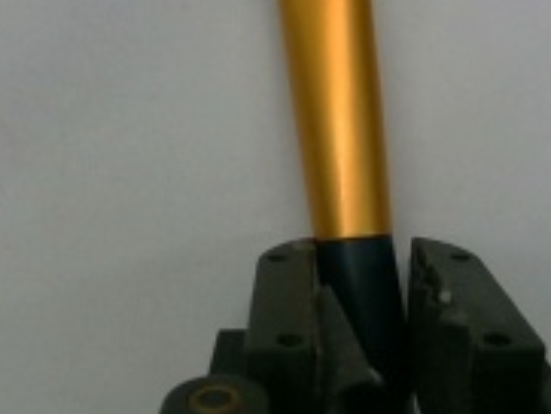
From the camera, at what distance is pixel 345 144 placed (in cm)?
8.8

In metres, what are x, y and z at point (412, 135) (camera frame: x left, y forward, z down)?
(-0.024, 0.116, -0.012)

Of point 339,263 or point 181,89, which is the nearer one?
point 339,263

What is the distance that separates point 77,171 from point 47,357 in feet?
0.106

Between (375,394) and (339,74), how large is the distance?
0.043 metres

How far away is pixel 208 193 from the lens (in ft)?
0.380

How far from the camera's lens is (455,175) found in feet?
0.377

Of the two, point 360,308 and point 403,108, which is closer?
point 360,308

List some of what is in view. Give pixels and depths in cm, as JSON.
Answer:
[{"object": "makeup brush", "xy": [336, 114], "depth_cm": 8.8}]

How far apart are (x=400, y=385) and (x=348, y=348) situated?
0.014 metres

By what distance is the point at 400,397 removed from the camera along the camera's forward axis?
0.289 ft

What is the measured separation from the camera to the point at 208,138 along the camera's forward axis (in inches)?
4.60

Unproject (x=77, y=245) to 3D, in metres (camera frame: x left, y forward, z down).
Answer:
(0.034, 0.116, 0.007)

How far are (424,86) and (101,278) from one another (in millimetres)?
65

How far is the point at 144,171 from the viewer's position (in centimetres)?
11.7

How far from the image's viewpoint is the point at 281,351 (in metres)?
0.070

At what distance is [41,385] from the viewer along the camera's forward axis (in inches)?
4.44
